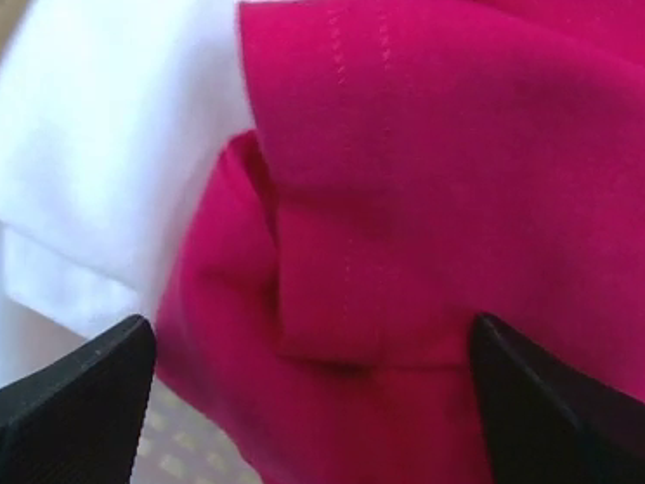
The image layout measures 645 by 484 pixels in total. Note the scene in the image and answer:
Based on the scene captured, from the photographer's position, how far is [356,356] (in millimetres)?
137

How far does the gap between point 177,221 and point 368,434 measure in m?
0.059

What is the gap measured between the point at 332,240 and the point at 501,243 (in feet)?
0.110

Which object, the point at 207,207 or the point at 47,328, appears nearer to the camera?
the point at 207,207

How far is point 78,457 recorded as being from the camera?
0.110 m

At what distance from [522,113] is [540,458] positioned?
0.061 metres

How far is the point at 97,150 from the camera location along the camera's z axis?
14.0 cm

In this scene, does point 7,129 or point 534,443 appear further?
point 7,129

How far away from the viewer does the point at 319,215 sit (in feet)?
0.430

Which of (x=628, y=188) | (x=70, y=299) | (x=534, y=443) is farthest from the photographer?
(x=70, y=299)

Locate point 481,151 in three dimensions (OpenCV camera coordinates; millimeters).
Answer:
(30, -17, 126)

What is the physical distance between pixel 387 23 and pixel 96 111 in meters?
0.062

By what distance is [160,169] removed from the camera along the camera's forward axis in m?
0.142

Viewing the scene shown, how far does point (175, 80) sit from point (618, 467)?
10.7 centimetres

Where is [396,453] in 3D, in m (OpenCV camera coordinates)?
(0.015, 0.043, 0.138)

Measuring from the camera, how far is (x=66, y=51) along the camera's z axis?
136 millimetres

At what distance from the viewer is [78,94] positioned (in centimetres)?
13.8

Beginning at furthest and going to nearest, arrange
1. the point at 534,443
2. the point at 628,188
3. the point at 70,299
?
the point at 70,299
the point at 628,188
the point at 534,443

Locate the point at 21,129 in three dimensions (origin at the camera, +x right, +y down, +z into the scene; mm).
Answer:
(-61, -23, 138)

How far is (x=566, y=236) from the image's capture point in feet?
0.433

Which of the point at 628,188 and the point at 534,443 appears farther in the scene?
the point at 628,188

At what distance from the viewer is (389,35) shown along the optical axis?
118 mm

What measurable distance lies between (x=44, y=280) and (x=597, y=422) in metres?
0.118
